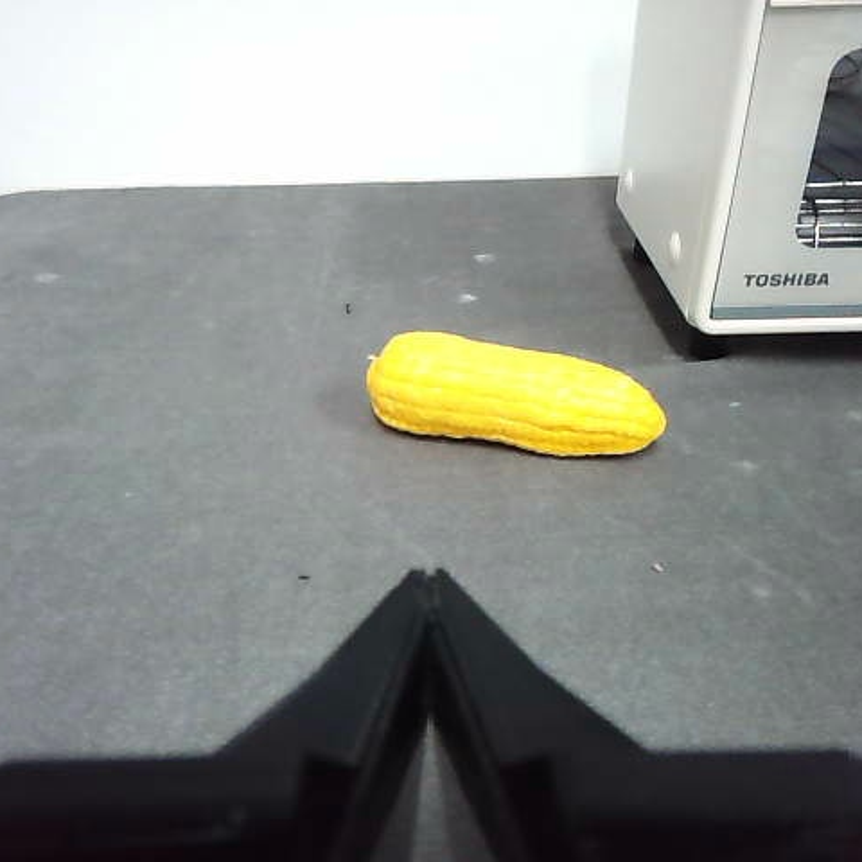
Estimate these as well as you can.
Q1. Does the yellow corn cob have a width larger than 8 cm?
A1. No

